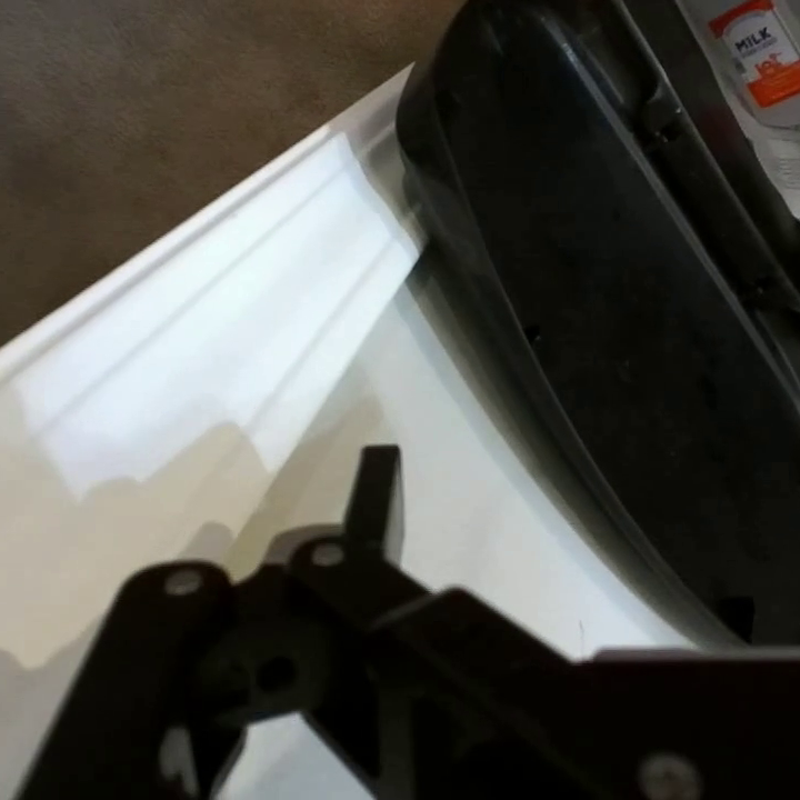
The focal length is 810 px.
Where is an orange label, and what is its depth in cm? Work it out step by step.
Location: (772, 68)
Edge pixels: (737, 69), (789, 38)
Span in pixels = √((789 − 737)² + (69 − 38)²) = 61 px
Actual span ≈ 5.5 cm
Distance from the camera = focal length × actual span ÷ span in pixels = 810 × 5.5 ÷ 61 = 73.0 cm
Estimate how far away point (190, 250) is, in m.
0.23
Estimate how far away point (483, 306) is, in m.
0.31
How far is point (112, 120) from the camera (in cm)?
119.8
